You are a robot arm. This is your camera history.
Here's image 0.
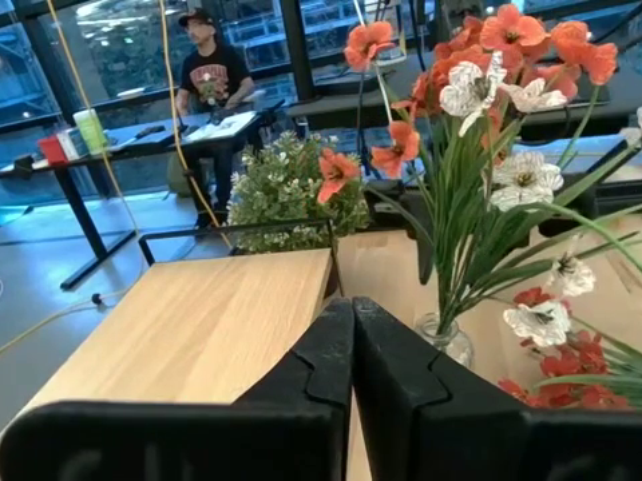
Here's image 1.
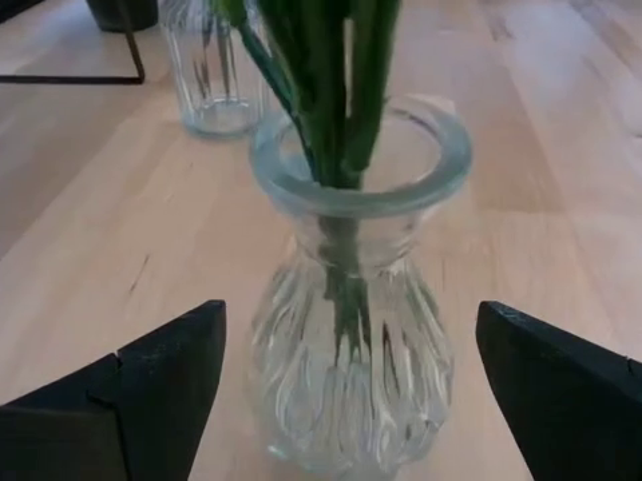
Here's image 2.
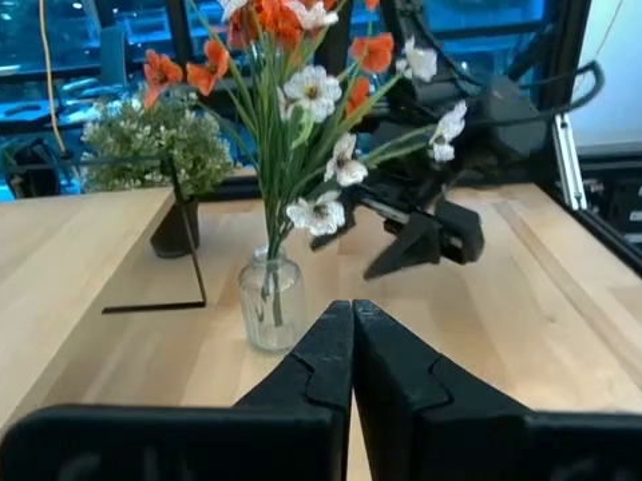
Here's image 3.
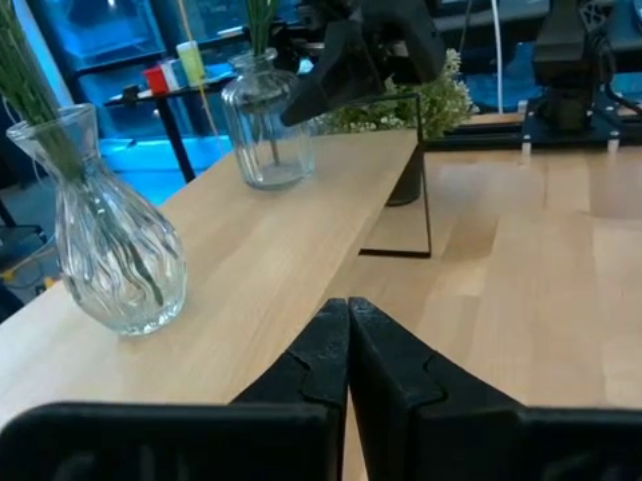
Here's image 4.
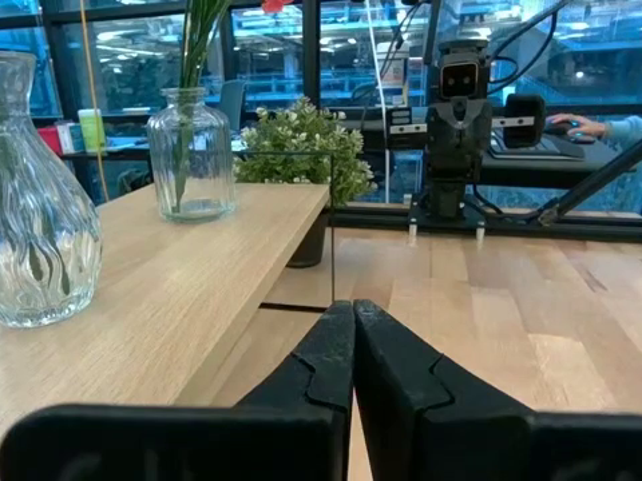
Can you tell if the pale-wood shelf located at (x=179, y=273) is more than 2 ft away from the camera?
no
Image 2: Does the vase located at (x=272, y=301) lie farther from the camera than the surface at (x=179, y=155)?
no
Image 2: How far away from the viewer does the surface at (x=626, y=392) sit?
1.2 ft
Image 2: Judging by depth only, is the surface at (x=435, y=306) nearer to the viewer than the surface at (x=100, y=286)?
no
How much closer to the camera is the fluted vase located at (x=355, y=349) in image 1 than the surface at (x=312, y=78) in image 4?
3.5 ft
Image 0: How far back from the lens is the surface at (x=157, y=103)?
12.3 ft
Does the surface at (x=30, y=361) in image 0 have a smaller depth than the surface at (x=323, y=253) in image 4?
no
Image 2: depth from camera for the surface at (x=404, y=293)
1.7 ft
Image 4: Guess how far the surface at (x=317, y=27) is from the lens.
3.8 ft
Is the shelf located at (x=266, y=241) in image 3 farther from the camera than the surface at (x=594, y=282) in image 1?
yes
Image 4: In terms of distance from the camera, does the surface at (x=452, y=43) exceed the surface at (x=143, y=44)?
no
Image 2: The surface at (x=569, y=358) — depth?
1.3 ft
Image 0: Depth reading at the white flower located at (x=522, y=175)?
0.8 ft
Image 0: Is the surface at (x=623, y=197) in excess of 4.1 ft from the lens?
no
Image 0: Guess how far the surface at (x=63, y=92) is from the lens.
12.6 ft
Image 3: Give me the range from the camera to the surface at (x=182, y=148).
10.6 ft
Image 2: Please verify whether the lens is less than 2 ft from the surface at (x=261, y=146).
yes
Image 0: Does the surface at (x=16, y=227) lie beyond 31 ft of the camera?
no
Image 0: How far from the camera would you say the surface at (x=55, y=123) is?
13.0 ft
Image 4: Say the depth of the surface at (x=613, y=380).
1.3 ft
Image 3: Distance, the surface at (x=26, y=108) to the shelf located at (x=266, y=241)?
0.5 ft
